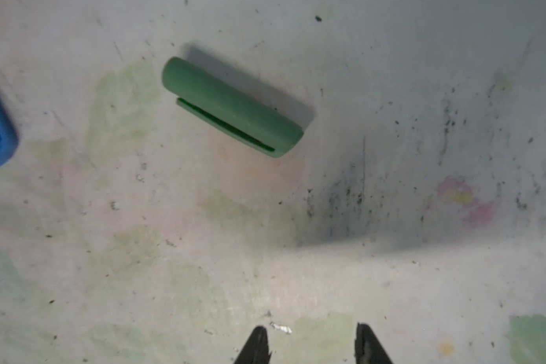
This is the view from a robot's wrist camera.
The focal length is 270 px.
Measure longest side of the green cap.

I'd say 58 millimeters.

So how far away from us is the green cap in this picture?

The green cap sits about 104 millimeters away.

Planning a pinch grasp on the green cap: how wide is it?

Around 18 millimeters, I'd say.

